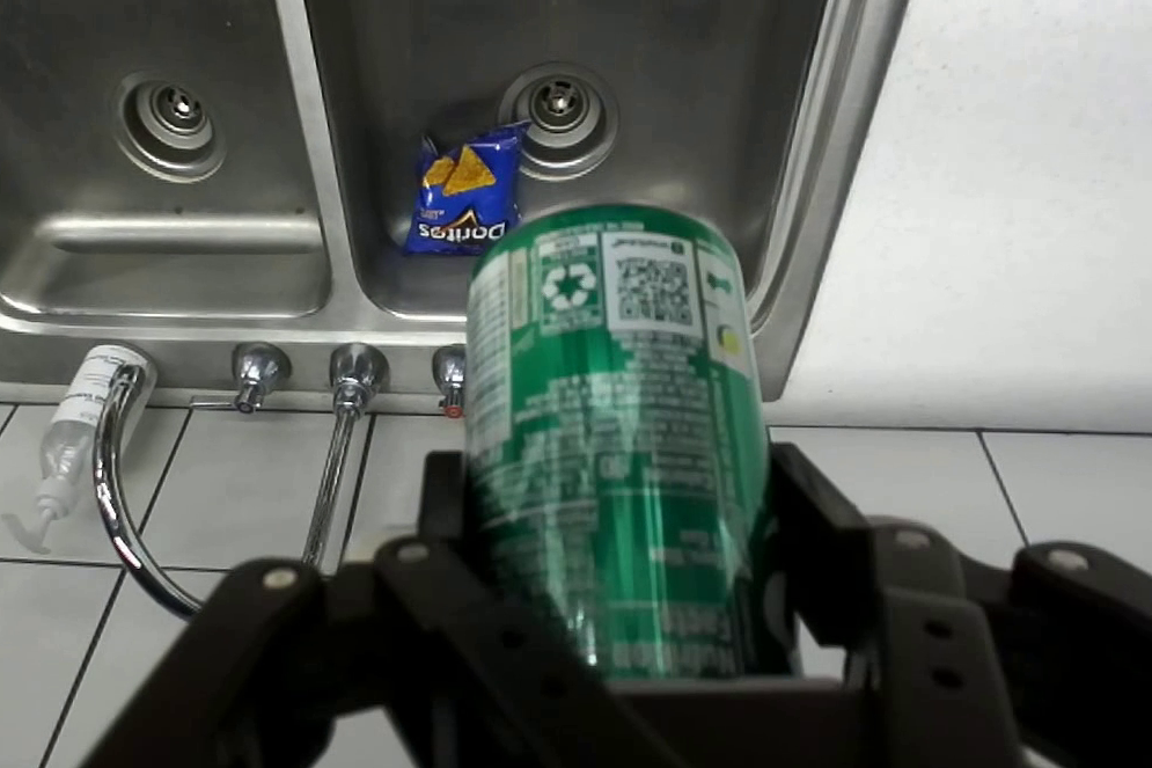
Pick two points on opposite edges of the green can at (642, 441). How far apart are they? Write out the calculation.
True span: about 5.4 cm
Edge pixels: (466, 441), (768, 441)
Span in the image = 768 - 466 = 302 px
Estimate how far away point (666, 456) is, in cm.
13.7
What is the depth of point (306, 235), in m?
0.839
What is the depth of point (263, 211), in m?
0.845
